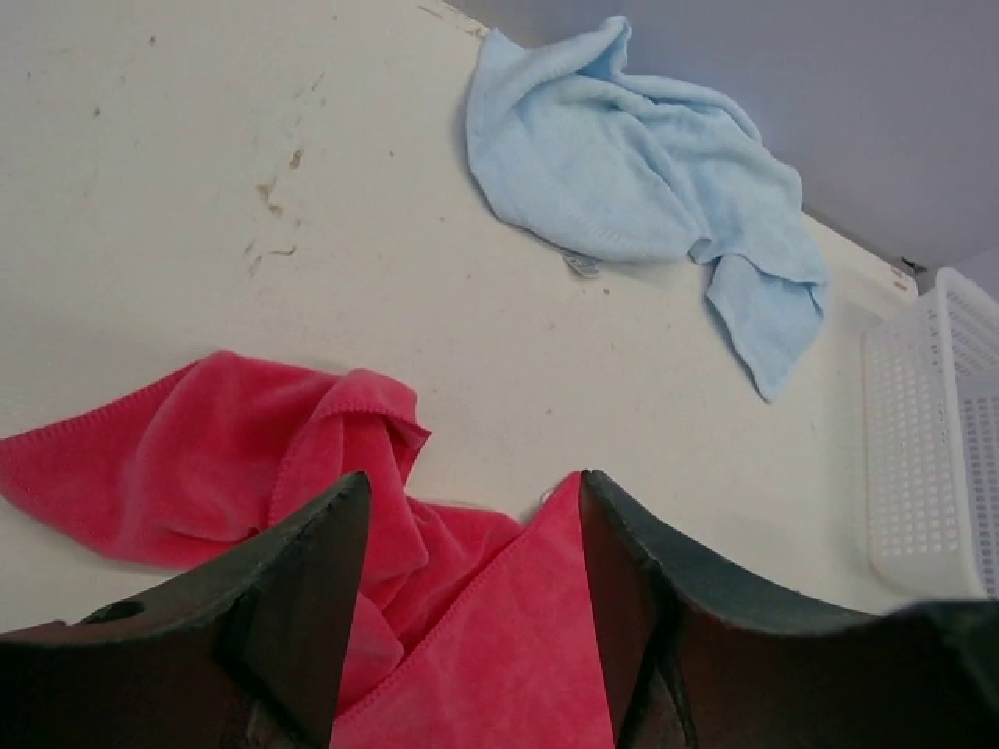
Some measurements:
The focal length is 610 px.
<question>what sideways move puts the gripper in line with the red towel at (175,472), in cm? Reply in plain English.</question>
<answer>15.4 cm left, roughly.</answer>
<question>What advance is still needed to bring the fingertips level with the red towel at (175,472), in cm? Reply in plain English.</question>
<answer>8.3 cm along the approach axis.</answer>
